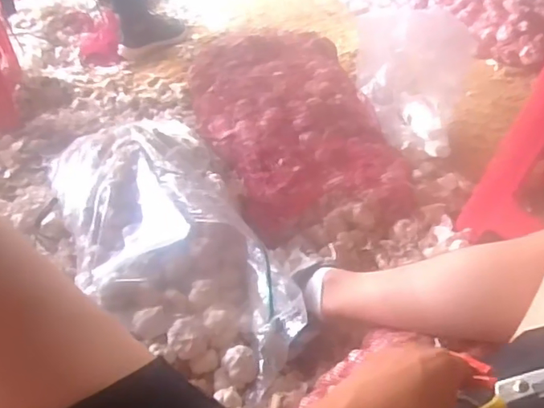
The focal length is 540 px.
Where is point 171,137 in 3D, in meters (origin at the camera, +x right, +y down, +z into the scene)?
(-0.194, -0.128, 1.047)

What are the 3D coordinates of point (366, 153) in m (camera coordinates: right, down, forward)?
(0.188, -0.101, 1.086)

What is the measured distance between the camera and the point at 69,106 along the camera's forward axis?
1451 mm

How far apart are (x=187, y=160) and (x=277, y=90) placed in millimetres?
278

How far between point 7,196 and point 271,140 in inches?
22.46

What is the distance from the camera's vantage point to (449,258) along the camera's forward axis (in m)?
0.705

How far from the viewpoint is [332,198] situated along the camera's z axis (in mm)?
1044

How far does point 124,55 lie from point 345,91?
0.834 metres

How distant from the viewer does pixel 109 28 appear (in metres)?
1.724

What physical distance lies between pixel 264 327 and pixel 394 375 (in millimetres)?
440

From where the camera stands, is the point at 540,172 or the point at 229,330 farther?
the point at 540,172

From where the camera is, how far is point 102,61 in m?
1.694

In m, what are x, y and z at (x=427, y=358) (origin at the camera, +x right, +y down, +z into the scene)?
(0.116, 0.116, 0.406)

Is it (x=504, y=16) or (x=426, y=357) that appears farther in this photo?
(x=504, y=16)

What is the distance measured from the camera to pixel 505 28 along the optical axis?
1.719 metres

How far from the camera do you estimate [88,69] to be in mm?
1612

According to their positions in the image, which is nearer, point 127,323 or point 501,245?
point 501,245

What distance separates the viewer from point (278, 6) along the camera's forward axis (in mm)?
2067

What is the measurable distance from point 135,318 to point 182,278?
9.9 centimetres

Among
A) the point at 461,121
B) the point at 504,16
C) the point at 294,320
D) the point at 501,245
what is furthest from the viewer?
the point at 504,16

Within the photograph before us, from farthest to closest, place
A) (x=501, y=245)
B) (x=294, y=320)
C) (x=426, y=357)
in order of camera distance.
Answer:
(x=294, y=320) > (x=501, y=245) > (x=426, y=357)

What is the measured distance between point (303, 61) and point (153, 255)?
0.649 meters

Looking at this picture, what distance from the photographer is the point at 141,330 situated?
2.675 feet
